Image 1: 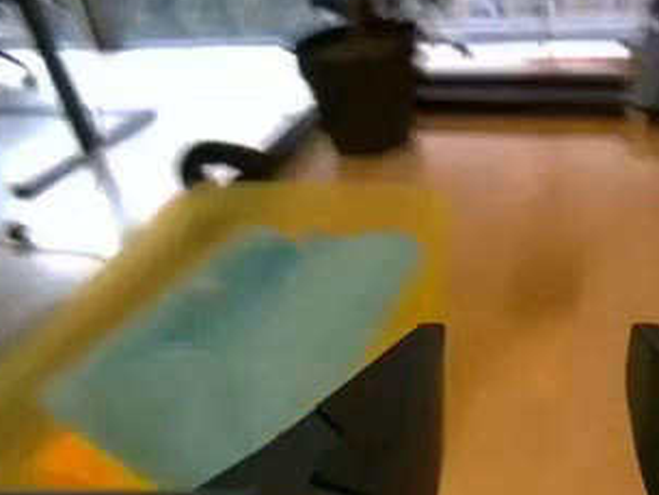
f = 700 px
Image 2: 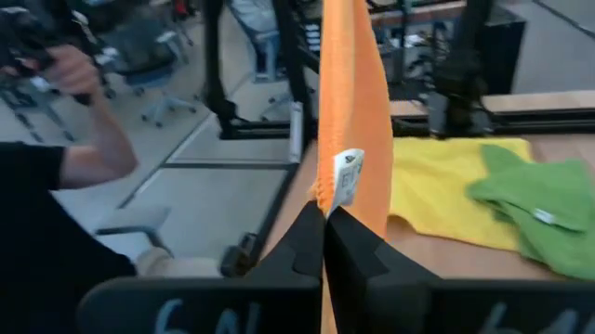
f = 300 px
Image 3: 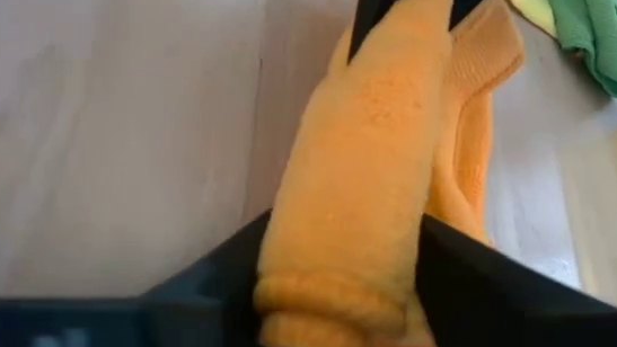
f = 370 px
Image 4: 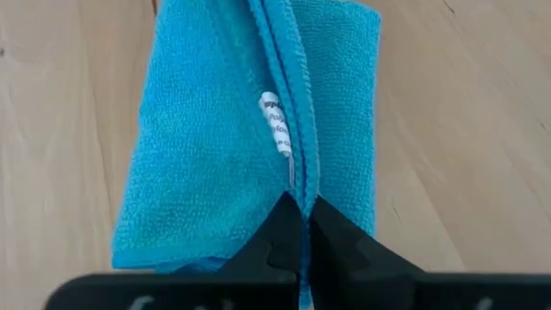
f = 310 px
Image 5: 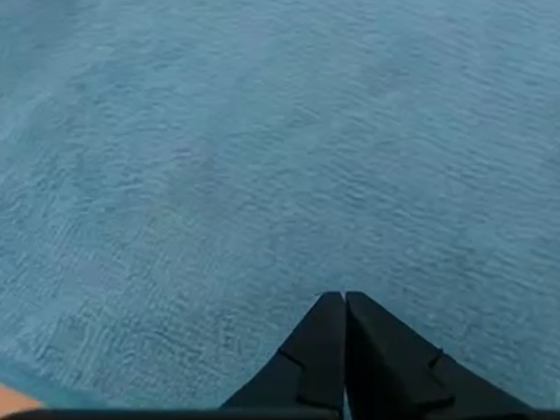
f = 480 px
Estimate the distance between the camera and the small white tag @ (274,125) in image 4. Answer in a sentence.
The z-distance from the camera to the small white tag @ (274,125) in image 4 is 4.1 inches.

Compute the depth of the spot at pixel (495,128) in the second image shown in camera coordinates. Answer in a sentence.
The z-distance from the camera to the spot at pixel (495,128) in the second image shown is 25.4 inches.

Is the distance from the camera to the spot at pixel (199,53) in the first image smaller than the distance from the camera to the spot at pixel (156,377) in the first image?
no

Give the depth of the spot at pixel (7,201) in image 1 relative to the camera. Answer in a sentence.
The distance from the camera to the spot at pixel (7,201) in image 1 is 111.6 inches.

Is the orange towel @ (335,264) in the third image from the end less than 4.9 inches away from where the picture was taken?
yes

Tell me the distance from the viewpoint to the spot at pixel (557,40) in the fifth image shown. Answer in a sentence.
The distance from the camera to the spot at pixel (557,40) in the fifth image shown is 4.9 inches.

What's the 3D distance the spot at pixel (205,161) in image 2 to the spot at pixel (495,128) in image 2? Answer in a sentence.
The real-world distance between the spot at pixel (205,161) in image 2 and the spot at pixel (495,128) in image 2 is approximately 79.6 inches.

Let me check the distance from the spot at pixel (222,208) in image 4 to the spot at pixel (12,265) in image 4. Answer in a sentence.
The estimated distance from the spot at pixel (12,265) in image 4 to the spot at pixel (222,208) in image 4 is 4.1 inches.

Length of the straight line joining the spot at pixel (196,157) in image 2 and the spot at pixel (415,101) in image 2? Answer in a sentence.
Taking depth into account, the spot at pixel (196,157) in image 2 and the spot at pixel (415,101) in image 2 are 76.8 inches apart.

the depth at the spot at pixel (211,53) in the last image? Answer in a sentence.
From where the picture was taken, the spot at pixel (211,53) in the last image is about 5.2 inches away.

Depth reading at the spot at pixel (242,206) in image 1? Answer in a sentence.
The picture puts the spot at pixel (242,206) in image 1 at a depth of 18.8 inches.

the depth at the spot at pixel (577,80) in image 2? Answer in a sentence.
From the lens, the spot at pixel (577,80) in image 2 is about 86.2 inches away.

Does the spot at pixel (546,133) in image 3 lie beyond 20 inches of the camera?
no

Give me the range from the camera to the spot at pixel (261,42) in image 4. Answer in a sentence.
The range from the camera to the spot at pixel (261,42) in image 4 is 4.4 inches.

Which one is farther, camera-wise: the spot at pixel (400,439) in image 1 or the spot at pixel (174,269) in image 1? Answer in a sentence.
Measured from the camera, the farther of the spot at pixel (400,439) in image 1 and the spot at pixel (174,269) in image 1 is the spot at pixel (174,269) in image 1.

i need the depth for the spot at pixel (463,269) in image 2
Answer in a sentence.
From the look of it, the spot at pixel (463,269) in image 2 is 16.9 inches from the camera.

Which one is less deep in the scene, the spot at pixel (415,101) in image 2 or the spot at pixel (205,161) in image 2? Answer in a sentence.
Looking at the spot at pixel (415,101) in image 2 and the spot at pixel (205,161) in image 2, what sits nearer the lens is the spot at pixel (415,101) in image 2.

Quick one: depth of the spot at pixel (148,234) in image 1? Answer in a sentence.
In camera coordinates, the spot at pixel (148,234) in image 1 has a depth of 18.8 inches.

